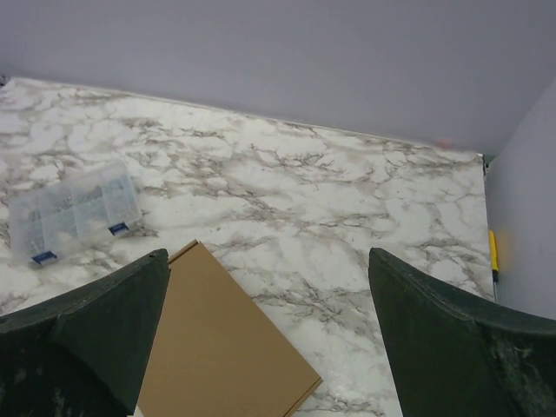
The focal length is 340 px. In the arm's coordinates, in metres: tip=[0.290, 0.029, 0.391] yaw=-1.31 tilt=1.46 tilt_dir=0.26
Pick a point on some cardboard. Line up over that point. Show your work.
Cardboard: pixel (221, 360)
Going straight down, the gripper lands at: (279, 372)
Gap right in the picture ≈ -0.073 m
Gap up in the picture ≈ 0.013 m
Picture right, in the arm's axes = (cos(yaw), sin(yaw)) = (cos(-1.31), sin(-1.31)) = (0.258, -0.966)
Picture up, in the arm's axes = (-sin(yaw), cos(yaw)) = (0.966, 0.258)
Move = gap right × picture right + gap up × picture up = -0.073 × (0.258, -0.966) + 0.013 × (0.966, 0.258) = (-0.006, 0.074) m
Target = tip + move = (0.290, 0.029) + (-0.006, 0.074) = (0.284, 0.103) m
Distance to move = √((-0.006)² + 0.074²) = 0.074 m
Already lined up (within 0.02 m)? 0.074 ≥ 0.02, so no
